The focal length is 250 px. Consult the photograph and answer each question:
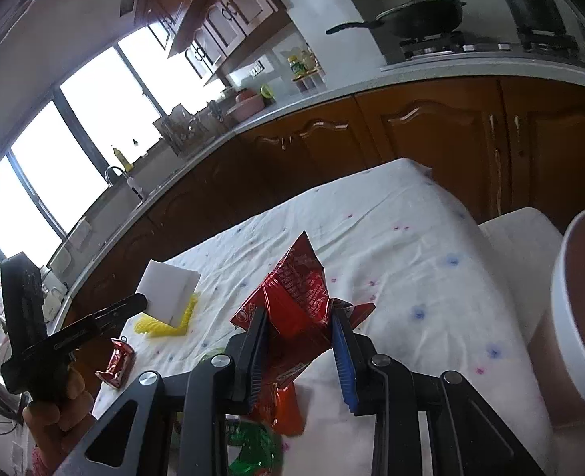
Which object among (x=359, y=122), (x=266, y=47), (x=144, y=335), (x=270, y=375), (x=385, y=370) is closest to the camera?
(x=385, y=370)

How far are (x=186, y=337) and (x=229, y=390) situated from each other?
0.304 m

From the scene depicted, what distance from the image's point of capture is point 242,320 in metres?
0.126

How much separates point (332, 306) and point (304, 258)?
1.26 inches

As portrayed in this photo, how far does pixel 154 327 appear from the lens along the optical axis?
0.347 metres

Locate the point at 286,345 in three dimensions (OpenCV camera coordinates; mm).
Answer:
(-3, 52, 112)

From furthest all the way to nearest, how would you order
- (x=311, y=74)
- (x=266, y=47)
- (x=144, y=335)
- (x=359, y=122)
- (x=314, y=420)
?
(x=266, y=47) → (x=311, y=74) → (x=359, y=122) → (x=144, y=335) → (x=314, y=420)

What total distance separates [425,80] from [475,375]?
650 millimetres

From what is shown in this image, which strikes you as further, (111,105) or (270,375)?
(111,105)

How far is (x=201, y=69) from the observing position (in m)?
1.536

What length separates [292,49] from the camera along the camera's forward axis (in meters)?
1.234

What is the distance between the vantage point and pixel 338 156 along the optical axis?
0.953 meters

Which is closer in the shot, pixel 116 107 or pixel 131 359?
pixel 131 359

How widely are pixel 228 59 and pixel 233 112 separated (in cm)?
45.8

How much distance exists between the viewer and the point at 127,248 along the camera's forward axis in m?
1.162

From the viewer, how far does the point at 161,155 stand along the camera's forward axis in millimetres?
1572

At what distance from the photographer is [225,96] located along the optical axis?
70.13 inches

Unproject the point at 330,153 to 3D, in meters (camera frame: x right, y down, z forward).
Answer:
(0.154, -0.350, 0.977)

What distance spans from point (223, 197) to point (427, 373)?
4.691 feet

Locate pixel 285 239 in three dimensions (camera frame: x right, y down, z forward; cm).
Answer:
(-1.0, 0.2, 37.6)

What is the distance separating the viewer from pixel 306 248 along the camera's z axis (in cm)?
14.2

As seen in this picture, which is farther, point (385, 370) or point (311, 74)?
point (311, 74)

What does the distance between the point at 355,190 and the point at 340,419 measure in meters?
0.310
